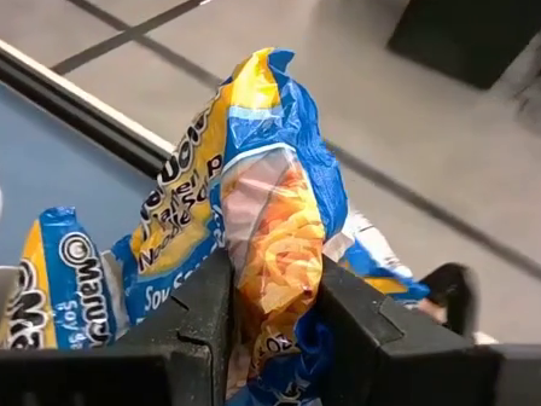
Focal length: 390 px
**Which has the larger depth value, the yellow-and-blue Maruchan packet located at (263, 193) or pixel (389, 24)?**
pixel (389, 24)

**Where along the depth axis is pixel (533, 42), counting from the camera?**
271 centimetres

**Checking: how far is pixel (262, 383) from my camera right now?**
10 centimetres

**Where along the depth axis is pixel (271, 318), counting from the camera?**
9 centimetres

**I need to know which is nearer the camera, pixel (256, 191) or pixel (465, 12).**
pixel (256, 191)

